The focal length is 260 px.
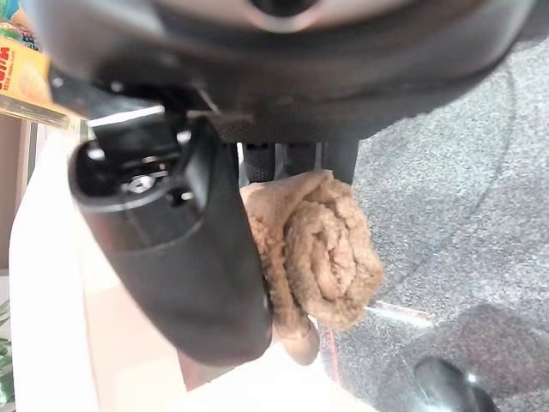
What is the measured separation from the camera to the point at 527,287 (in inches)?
14.22

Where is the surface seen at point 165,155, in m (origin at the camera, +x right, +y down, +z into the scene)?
(-0.025, -0.013, 0.060)

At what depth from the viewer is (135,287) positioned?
2.57 inches

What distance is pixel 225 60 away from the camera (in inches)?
1.83

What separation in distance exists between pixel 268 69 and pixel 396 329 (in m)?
0.494

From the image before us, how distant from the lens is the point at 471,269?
0.397 metres

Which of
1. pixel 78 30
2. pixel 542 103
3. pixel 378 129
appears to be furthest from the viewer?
pixel 542 103

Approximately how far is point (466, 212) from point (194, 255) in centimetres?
47.4

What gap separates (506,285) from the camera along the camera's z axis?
373mm

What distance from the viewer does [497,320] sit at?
374 mm

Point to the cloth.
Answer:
[322,249]

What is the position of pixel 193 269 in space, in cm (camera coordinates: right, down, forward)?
(-2.0, 1.4, 6.5)

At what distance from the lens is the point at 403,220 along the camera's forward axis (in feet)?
1.493

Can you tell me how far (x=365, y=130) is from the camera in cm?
6.8

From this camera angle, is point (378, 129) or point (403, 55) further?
point (378, 129)

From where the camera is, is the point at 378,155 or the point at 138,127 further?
the point at 378,155

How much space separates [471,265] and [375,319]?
174 millimetres

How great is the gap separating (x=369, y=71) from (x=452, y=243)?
0.458 metres
